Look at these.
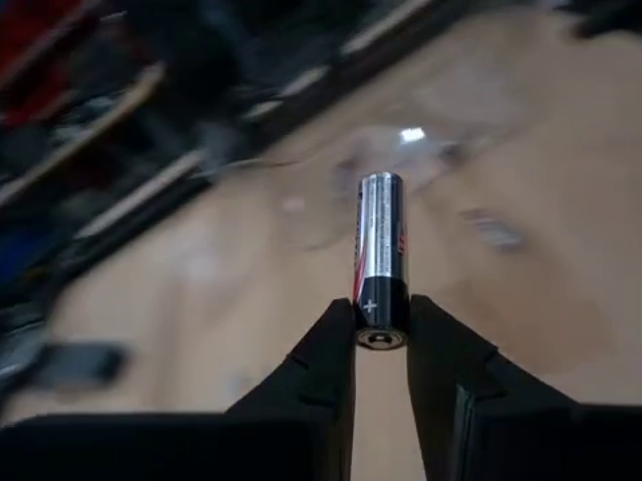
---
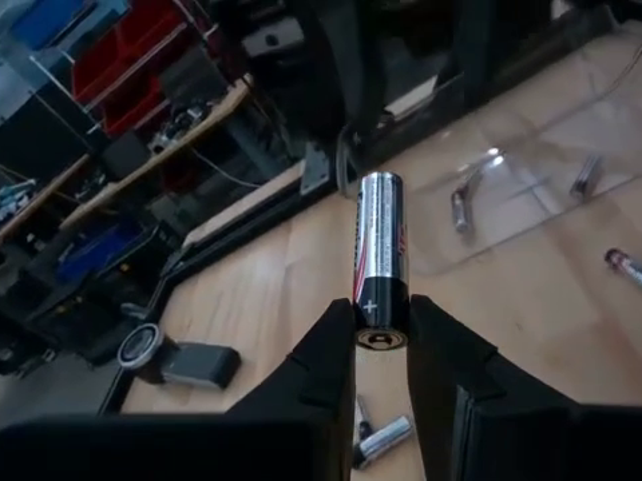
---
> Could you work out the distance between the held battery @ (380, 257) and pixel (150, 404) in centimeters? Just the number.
49.1
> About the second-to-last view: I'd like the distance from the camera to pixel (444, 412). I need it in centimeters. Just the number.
6.9
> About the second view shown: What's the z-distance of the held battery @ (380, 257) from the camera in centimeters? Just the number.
10.7
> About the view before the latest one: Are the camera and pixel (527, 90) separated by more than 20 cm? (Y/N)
Y
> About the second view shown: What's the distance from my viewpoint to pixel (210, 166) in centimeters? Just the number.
300.3
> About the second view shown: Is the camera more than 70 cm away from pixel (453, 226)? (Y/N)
N
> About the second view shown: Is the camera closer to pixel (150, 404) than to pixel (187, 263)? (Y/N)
Y
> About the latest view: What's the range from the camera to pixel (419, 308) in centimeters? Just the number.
9.6
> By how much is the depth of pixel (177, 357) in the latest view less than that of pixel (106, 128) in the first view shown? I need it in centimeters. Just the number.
187.1
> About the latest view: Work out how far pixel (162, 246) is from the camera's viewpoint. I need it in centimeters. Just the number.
237.6
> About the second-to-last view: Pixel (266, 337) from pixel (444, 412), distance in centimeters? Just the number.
27.5
